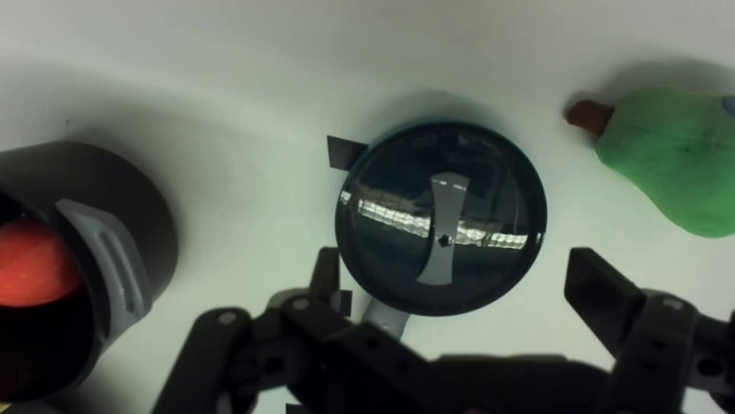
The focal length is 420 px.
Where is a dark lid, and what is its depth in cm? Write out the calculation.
Position in the image: (443, 202)
Edges: (336, 218), (546, 218)
Apparent span = 546 - 336 = 210 px
Real span: about 10.9 cm
Distance = focal length * real span / apparent span = 420 * 10.9 / 210 = 21.8 cm
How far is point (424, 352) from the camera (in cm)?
29.1
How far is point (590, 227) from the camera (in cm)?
25.1
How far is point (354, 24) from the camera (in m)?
0.212
